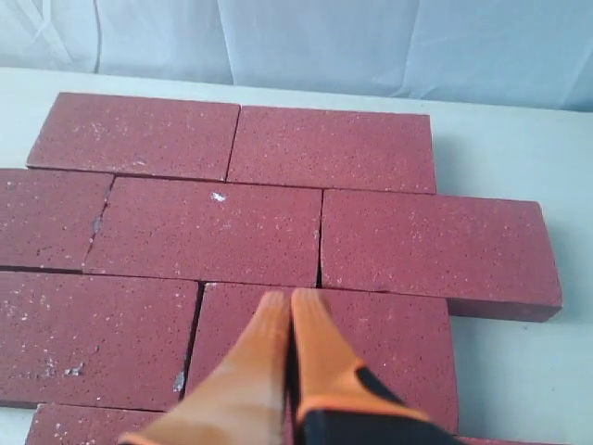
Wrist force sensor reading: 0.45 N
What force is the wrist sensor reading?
0.45 N
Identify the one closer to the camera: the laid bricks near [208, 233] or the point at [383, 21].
The nearer one is the laid bricks near [208, 233].
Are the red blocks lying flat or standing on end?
lying flat
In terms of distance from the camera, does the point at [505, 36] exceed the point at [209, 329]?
Yes.
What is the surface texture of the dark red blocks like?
rough and speckled, with small pits
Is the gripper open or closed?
The gripper is closed, with its orange fingertips together.
